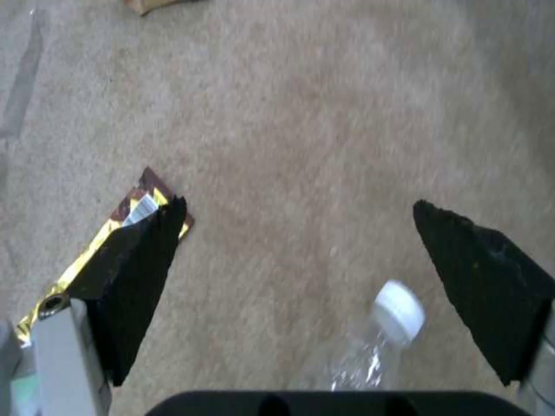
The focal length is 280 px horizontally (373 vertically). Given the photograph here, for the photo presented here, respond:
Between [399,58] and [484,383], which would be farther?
[399,58]

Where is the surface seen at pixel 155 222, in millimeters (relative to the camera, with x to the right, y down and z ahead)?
(-43, 3, 98)

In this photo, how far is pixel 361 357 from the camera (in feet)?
0.697

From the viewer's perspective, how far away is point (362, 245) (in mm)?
248

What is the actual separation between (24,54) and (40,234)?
1.053 ft

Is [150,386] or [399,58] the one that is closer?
[150,386]

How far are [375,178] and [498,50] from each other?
166mm

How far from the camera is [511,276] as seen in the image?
0.075m

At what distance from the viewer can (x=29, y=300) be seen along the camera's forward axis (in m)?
0.309

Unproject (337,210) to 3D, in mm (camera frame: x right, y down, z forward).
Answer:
(56, 1, 264)

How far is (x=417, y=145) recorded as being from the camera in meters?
0.268

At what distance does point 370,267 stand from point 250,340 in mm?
114

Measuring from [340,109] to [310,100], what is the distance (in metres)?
0.036

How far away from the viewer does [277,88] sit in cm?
33.5

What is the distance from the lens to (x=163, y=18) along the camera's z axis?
1.439 ft

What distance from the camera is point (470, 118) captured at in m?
0.266

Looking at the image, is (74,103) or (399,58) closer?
(399,58)

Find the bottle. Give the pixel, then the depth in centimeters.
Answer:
[381, 335], 20.5 centimeters
